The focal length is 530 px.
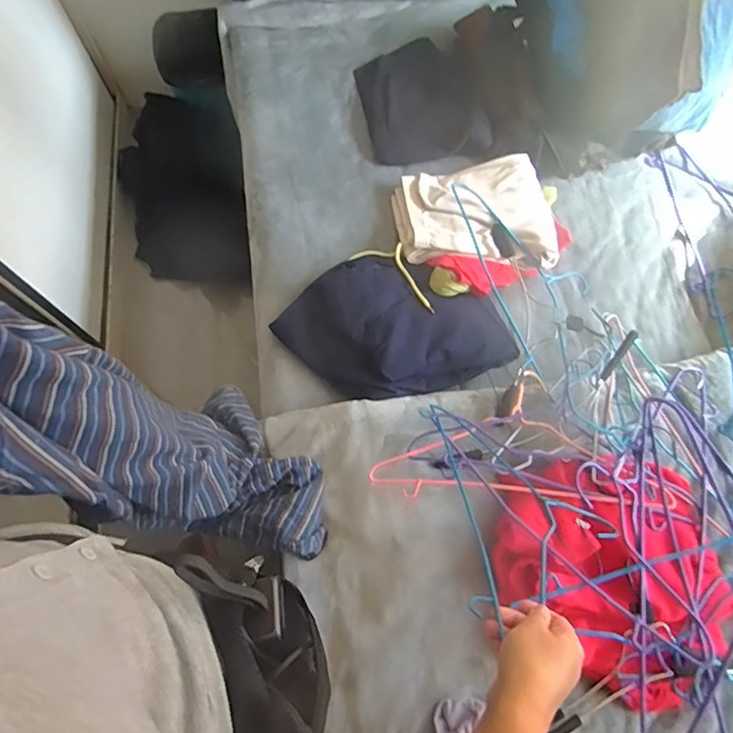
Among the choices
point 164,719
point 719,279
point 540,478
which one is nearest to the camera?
point 164,719

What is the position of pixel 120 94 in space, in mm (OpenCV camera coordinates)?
(-749, -830, 1614)

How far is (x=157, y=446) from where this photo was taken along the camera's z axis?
627 millimetres

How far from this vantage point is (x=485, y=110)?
1.063 meters

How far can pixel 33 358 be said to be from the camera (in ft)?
1.421

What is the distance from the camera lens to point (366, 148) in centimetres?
110.1

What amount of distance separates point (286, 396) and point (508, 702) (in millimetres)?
609

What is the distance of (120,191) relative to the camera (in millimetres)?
1486

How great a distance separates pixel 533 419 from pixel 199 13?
1.419m

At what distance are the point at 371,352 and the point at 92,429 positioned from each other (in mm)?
434

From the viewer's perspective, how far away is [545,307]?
3.139ft

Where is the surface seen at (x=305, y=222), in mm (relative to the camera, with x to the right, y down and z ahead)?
(-118, -279, 1029)

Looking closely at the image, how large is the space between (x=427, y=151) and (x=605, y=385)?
0.585 metres

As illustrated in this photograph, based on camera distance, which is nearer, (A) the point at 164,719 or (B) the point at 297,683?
(A) the point at 164,719

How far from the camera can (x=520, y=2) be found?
1.099 meters

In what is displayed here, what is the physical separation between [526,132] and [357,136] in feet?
1.119

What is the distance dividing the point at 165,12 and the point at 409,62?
75.1 cm

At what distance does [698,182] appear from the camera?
109.5cm

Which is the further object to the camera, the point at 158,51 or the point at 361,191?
the point at 158,51

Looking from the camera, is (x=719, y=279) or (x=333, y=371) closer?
(x=333, y=371)

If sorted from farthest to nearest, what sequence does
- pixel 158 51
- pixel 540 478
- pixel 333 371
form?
pixel 158 51 → pixel 333 371 → pixel 540 478

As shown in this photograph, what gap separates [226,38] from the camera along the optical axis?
122.0cm

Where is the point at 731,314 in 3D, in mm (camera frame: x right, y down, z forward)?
(679, -97, 984)
